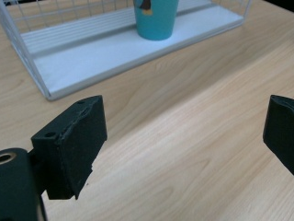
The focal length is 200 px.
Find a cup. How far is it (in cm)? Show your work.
Position in the image: (155, 18)
Edges: (136, 20), (174, 20)
Apparent size = 174 - 136 = 38 px
True size ≈ 5.8 cm
Depth = focal length * true size / apparent size = 200 * 5.8 / 38 = 30.5 cm
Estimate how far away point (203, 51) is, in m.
0.343
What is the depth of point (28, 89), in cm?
24.8
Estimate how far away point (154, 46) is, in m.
0.311
